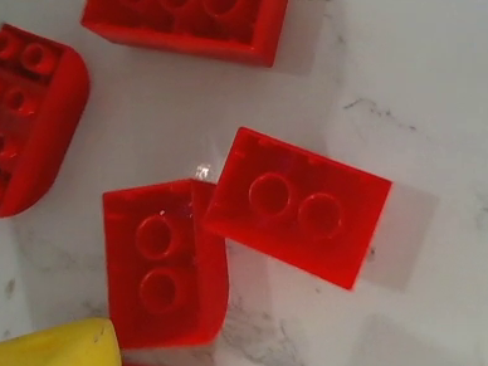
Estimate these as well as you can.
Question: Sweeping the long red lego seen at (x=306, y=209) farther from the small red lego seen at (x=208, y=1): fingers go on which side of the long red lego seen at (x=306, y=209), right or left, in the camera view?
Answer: Left.

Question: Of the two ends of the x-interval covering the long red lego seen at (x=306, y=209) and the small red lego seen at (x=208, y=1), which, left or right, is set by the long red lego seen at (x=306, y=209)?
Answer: Right.

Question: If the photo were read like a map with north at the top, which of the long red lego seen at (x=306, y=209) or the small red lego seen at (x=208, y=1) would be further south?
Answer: The long red lego.

